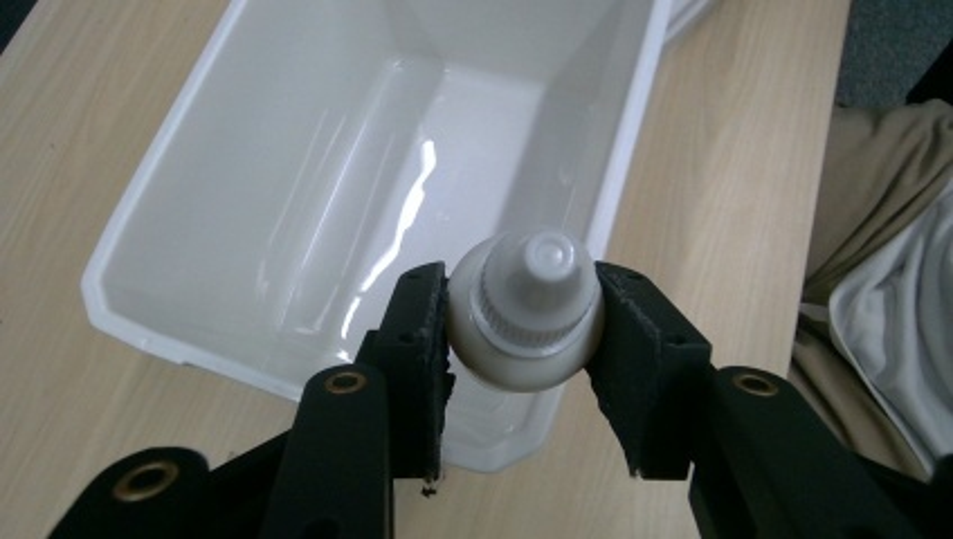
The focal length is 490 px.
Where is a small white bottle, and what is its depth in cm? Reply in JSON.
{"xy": [522, 311], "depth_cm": 8.2}
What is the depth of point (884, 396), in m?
0.33
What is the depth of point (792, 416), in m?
0.06
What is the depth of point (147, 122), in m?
0.36
